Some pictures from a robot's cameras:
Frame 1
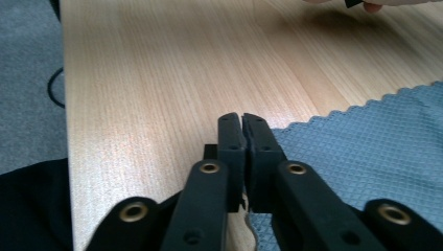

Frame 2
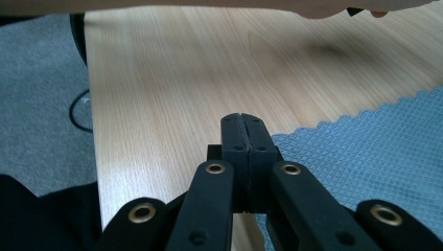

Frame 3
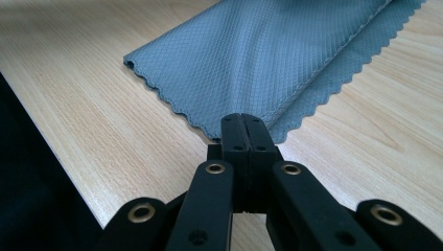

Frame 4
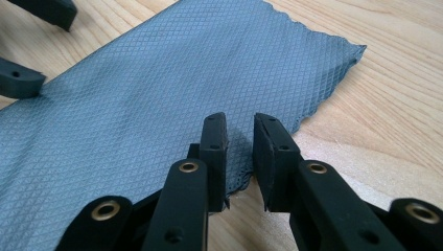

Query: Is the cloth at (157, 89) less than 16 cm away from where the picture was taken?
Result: Yes
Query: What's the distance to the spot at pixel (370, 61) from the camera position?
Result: About 13.9 cm
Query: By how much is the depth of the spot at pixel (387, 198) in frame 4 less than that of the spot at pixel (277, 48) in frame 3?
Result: 6.7 cm
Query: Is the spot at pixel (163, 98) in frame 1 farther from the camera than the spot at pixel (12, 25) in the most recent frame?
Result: No
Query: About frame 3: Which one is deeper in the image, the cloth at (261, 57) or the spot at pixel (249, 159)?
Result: The cloth at (261, 57)
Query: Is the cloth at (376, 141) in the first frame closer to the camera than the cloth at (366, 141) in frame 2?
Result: Yes
